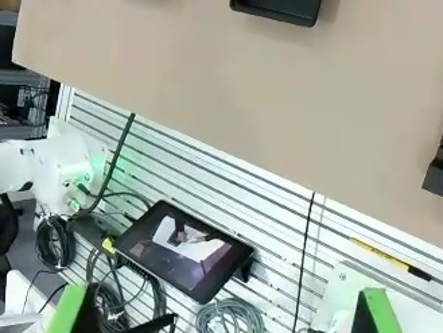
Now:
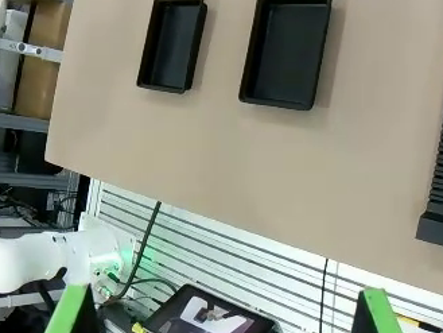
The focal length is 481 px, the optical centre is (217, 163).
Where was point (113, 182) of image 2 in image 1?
[85, 90]
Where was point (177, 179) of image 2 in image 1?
[154, 91]
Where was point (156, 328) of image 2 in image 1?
[128, 248]
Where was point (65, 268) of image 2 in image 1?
[31, 182]
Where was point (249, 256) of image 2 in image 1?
[230, 177]
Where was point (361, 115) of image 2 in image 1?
[370, 39]
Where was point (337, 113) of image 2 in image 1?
[342, 34]
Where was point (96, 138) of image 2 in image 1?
[67, 39]
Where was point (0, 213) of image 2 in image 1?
out of view
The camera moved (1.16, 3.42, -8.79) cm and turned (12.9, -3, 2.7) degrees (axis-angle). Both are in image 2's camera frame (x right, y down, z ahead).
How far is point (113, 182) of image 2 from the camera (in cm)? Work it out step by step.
Same point in image 1: (85, 90)
Lens distortion: too large to triangulate
Depth by eye ~ 102.1 cm
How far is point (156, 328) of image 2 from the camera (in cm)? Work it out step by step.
Same point in image 1: (128, 248)
Lens distortion: too large to triangulate
Depth by eye ~ 94.8 cm
